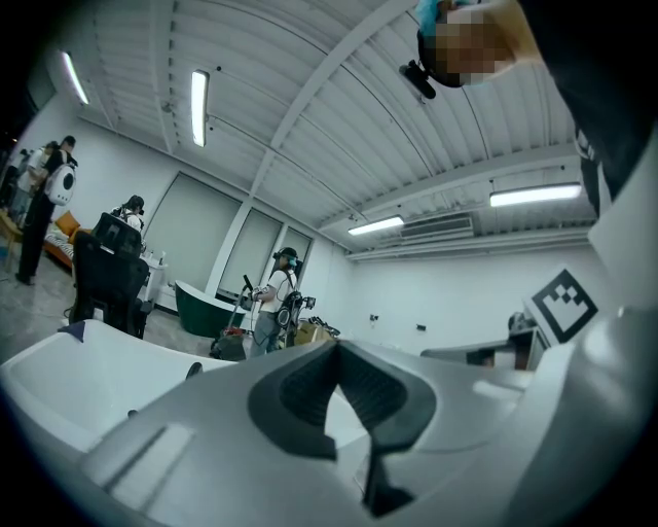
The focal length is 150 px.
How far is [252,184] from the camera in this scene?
2682mm

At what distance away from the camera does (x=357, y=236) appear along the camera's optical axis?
3750 millimetres

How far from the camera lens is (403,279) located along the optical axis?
3146 millimetres

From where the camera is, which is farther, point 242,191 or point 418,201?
point 242,191

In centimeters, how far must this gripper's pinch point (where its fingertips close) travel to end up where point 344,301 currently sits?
421.5

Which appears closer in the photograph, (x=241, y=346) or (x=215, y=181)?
(x=241, y=346)

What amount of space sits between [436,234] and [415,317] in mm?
1578

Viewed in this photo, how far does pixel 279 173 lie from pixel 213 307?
2.329 meters

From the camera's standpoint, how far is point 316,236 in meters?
3.789

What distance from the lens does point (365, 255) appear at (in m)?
3.750

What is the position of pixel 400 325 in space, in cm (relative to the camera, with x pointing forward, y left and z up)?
(282.8, -135.9, -125.0)

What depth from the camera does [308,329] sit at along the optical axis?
2464 millimetres

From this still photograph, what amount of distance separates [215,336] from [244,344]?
481 mm

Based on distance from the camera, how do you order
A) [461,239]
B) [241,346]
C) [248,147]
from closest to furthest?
[241,346], [248,147], [461,239]

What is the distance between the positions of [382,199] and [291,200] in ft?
5.981

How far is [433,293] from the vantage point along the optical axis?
8.425ft

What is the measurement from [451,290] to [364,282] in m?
2.067

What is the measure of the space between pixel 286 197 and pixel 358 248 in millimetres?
2344

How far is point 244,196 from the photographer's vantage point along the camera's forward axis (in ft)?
9.227

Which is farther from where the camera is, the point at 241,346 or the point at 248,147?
the point at 248,147

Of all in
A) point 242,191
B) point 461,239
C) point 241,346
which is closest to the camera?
point 241,346

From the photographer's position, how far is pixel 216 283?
2502mm

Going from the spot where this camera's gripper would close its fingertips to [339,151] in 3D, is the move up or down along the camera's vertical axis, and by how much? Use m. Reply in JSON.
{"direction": "up", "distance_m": 1.452}

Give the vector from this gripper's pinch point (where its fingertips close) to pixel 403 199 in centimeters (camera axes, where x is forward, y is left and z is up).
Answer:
(180.8, -96.2, 92.8)

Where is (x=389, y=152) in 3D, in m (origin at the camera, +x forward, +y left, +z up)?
(1.528, -0.663, 1.291)

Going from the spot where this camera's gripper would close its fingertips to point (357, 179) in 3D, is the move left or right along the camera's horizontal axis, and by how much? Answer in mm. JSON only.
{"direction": "right", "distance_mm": 357}

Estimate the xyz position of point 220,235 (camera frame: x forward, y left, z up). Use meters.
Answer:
(2.625, 2.183, 0.549)
